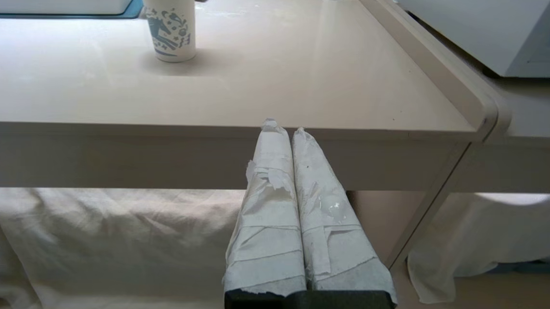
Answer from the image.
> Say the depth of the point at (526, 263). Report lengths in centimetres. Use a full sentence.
The camera is separated from the point at (526, 263) by 75.2 centimetres.
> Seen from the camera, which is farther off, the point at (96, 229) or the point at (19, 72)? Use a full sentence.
Looking at the point at (96, 229) and the point at (19, 72), the one further back is the point at (96, 229).
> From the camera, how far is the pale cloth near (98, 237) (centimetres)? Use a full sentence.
In camera coordinates, the pale cloth near (98, 237) has a depth of 60.9 centimetres.
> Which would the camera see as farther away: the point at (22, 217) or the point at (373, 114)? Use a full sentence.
As for the point at (22, 217) and the point at (373, 114), the farther away is the point at (22, 217).
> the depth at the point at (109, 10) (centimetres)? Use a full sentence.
The distance from the camera to the point at (109, 10) is 50.9 centimetres.
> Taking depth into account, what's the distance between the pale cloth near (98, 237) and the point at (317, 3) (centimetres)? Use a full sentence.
A straight line from the pale cloth near (98, 237) to the point at (317, 3) would be 65.7 centimetres long.
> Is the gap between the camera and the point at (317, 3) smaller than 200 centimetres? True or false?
true
